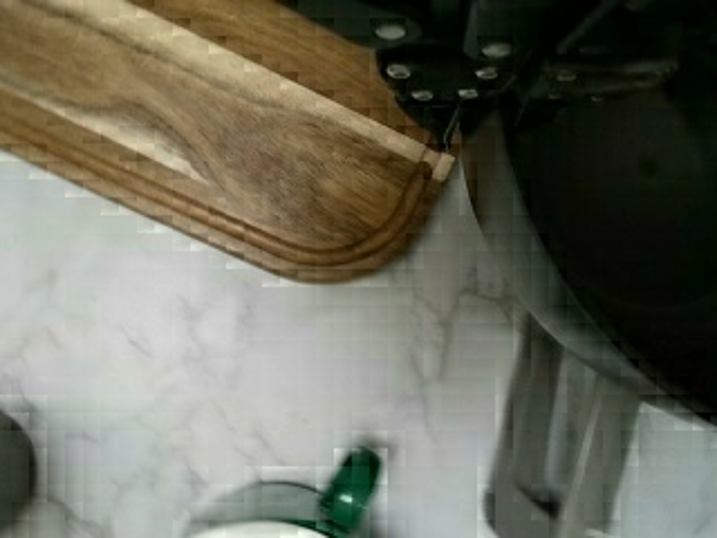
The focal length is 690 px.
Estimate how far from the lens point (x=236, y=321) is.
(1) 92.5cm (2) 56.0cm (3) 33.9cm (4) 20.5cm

(3) 33.9cm

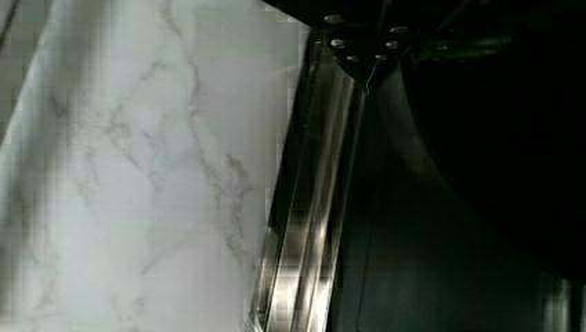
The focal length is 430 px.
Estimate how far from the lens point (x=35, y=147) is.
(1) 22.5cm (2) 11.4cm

(1) 22.5cm

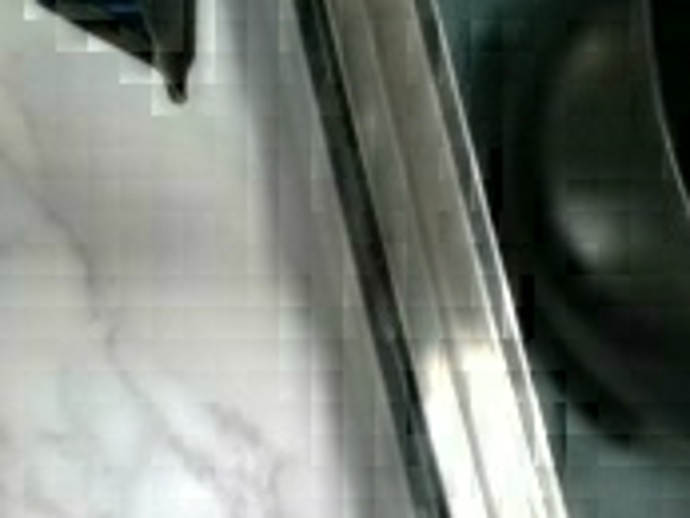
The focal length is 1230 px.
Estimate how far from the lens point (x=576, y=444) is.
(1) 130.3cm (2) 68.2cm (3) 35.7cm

(3) 35.7cm

